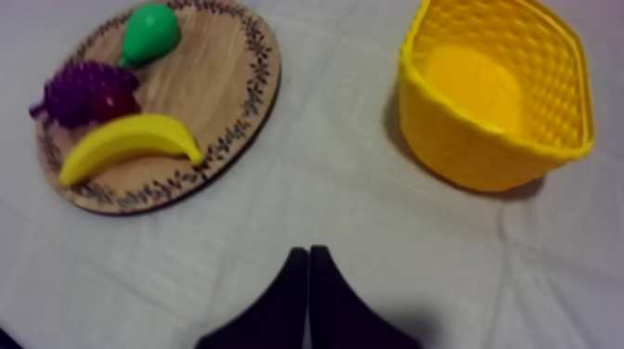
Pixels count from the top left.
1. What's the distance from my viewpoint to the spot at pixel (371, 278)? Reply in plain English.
The depth is 11.5 inches.
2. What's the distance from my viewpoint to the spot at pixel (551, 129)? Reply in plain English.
The depth is 12.2 inches.
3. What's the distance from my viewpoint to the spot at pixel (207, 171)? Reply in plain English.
The depth is 12.3 inches.
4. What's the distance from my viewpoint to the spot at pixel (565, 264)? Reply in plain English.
The depth is 11.8 inches.
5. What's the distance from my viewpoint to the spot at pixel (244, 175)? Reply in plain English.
The depth is 12.8 inches.
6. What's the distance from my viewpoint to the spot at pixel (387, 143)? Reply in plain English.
The depth is 13.7 inches.
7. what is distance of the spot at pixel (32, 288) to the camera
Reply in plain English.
Estimated at 10.3 inches.
